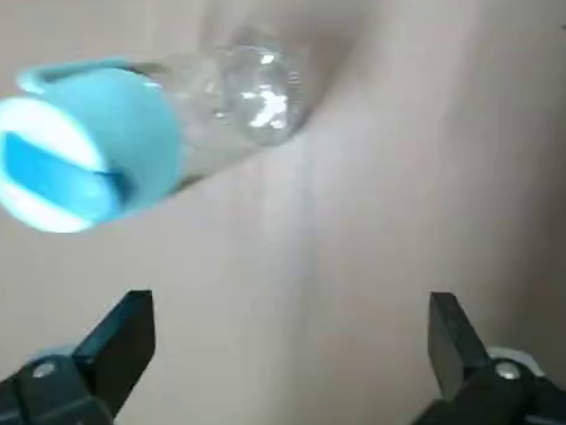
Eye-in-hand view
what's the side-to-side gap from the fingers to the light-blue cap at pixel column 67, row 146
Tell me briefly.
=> From here, 86 mm to the left.
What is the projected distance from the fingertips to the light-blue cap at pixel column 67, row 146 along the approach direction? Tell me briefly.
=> 23 mm ahead.
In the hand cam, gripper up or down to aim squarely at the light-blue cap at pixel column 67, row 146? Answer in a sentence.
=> It's up.
